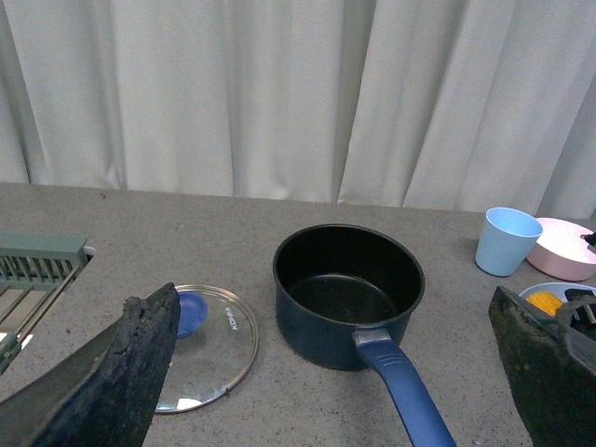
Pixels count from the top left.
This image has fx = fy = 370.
The picture puts pixel (552, 230) at a depth of sixty-two centimetres.
The range from the camera to pixel (510, 168) is sixty-six centimetres.
Along the optical axis, pixel (541, 113) is offset behind pixel (398, 303) by fourteen centimetres.
The nearer to the camera, of pixel (388, 287) and pixel (290, 148), is pixel (388, 287).
The z-distance from the camera to pixel (73, 255) is fifty-five centimetres.
The segment joining pixel (398, 303) and pixel (388, 287) has a length of three centimetres.
